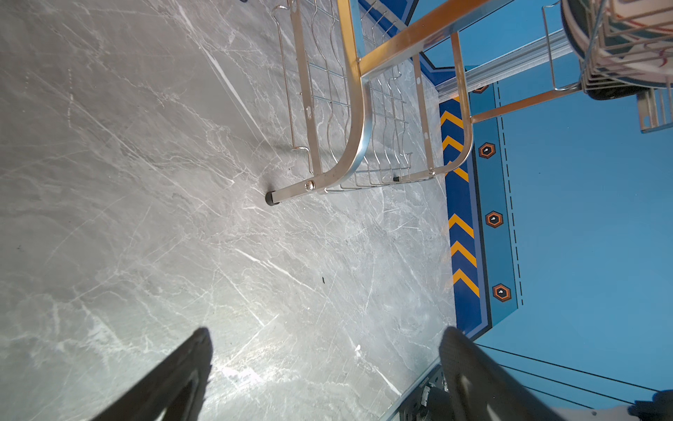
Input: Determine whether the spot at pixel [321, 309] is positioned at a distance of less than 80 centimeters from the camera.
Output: Yes
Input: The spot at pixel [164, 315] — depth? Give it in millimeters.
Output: The spot at pixel [164, 315] has a depth from the camera of 199 millimeters.
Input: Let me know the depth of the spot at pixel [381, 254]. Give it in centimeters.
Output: Along the camera's viewing axis, the spot at pixel [381, 254] is 44.2 centimeters out.
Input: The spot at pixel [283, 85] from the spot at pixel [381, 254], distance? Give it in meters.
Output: The vector from the spot at pixel [283, 85] to the spot at pixel [381, 254] has a length of 0.312 meters.
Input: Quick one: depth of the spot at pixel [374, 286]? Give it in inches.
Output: Seen from the camera, the spot at pixel [374, 286] lies at a depth of 16.4 inches.
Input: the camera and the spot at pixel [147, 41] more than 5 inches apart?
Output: Yes
